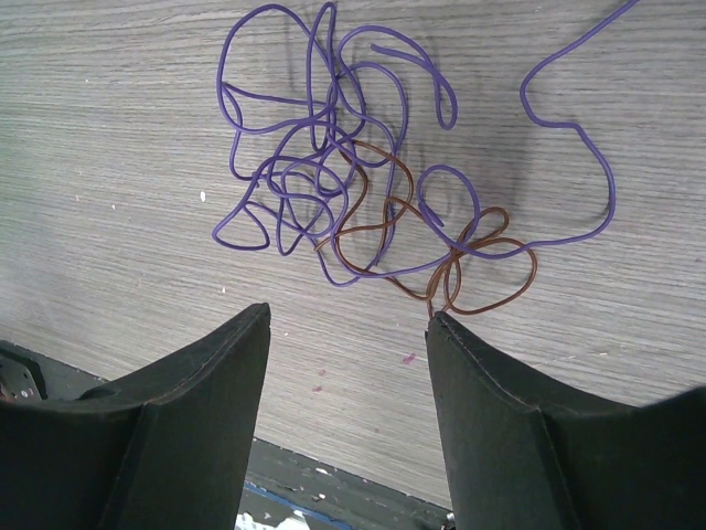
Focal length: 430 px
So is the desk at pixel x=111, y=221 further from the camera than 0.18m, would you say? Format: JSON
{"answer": true}
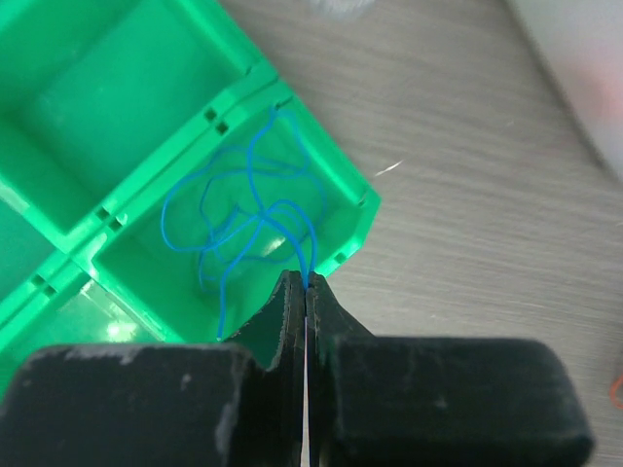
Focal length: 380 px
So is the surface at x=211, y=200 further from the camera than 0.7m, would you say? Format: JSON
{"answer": false}
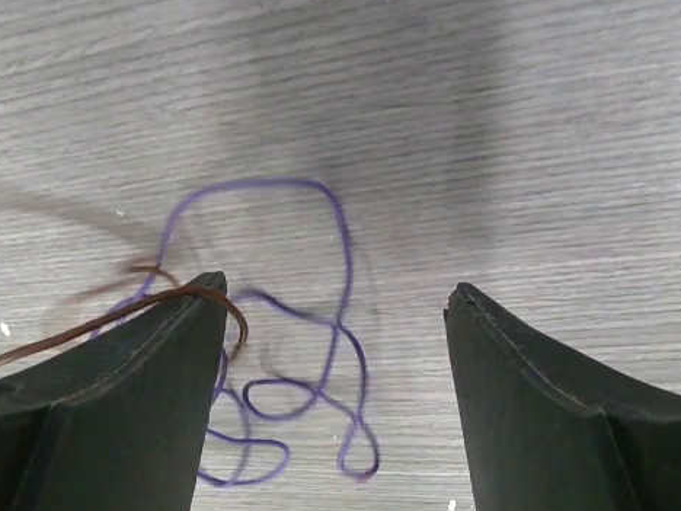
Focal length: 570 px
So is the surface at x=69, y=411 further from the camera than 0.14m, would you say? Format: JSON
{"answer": false}
